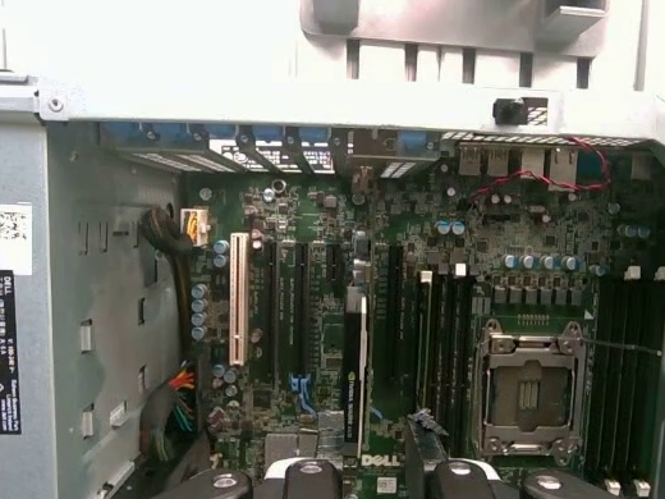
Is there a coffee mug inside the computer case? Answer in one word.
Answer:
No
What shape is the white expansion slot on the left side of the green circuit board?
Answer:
It is a long, narrow rectangle.
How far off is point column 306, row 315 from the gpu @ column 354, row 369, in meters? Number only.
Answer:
0.078
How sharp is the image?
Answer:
The image is somewhat soft and grainy, so fine details and small print are hard to make out.
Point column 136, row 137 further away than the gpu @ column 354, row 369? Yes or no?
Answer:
No
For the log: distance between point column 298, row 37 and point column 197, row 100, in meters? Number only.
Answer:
0.186
